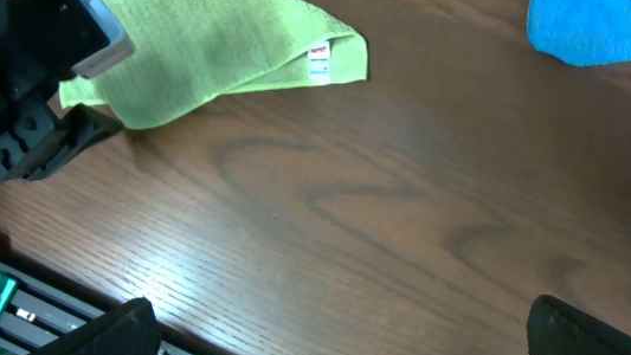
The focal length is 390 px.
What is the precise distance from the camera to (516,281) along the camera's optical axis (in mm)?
334

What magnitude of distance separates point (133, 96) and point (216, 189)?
129mm

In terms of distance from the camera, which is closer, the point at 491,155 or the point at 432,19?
the point at 491,155

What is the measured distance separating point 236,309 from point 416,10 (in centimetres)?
34.2

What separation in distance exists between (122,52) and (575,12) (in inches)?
16.24

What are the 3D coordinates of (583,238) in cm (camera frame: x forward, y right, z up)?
(33.8, 24.7, -5.6)

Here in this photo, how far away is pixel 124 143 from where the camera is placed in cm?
38.3

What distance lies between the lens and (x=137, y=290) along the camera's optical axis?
0.355 meters

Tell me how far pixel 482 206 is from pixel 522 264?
0.063 m

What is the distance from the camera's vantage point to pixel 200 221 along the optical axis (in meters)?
0.363

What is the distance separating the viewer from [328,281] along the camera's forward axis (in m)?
0.345

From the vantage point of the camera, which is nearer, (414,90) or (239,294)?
(239,294)

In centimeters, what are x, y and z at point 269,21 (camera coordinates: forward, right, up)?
(39.5, -4.6, 15.8)

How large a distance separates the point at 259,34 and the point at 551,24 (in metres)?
0.290

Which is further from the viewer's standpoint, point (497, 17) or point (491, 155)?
point (497, 17)

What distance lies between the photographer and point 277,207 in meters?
0.361

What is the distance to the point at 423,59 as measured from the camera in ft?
1.251

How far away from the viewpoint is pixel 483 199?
0.350 meters

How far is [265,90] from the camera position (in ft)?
1.262

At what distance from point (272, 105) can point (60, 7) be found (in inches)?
7.18

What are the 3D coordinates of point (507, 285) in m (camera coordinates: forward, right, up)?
(0.334, 0.173, -0.098)
